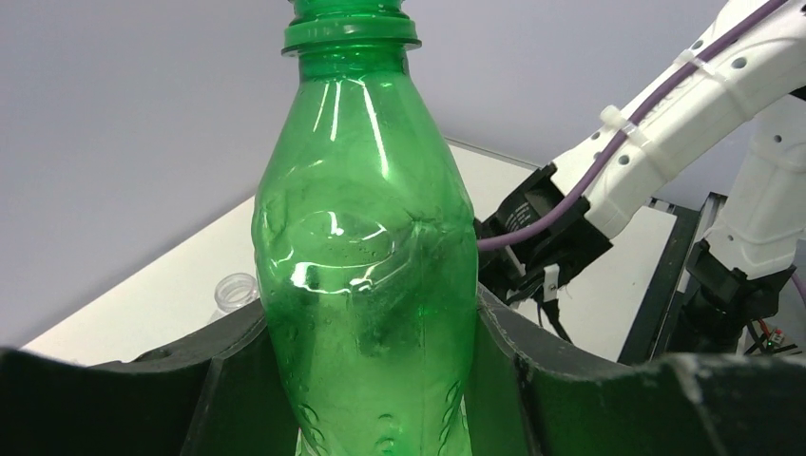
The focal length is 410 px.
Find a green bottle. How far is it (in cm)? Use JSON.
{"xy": [365, 237], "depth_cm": 8.0}
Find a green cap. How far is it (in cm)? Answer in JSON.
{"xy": [334, 21], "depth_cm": 7.9}
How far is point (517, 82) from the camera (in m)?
0.825
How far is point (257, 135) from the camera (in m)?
0.798
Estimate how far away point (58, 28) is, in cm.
50.4
